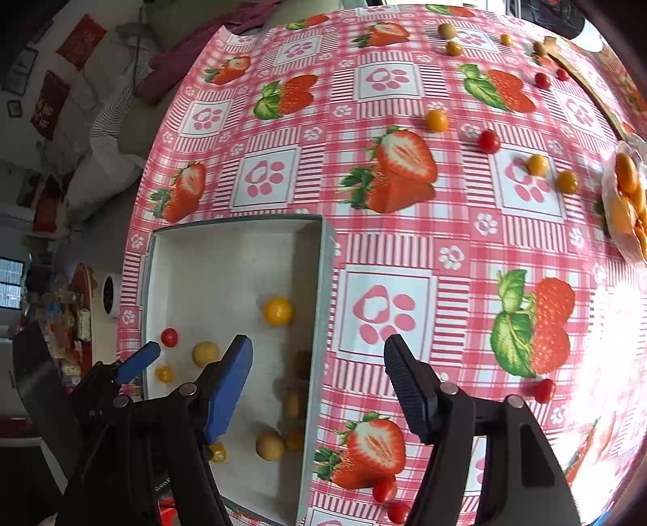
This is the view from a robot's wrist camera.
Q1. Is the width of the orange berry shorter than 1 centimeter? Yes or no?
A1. no

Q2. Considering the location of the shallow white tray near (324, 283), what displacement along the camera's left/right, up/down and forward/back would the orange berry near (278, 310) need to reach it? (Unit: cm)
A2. 3.4 centimeters right, 2.1 centimeters up and 1.4 centimeters back

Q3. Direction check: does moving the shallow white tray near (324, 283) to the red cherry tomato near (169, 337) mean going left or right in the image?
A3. left

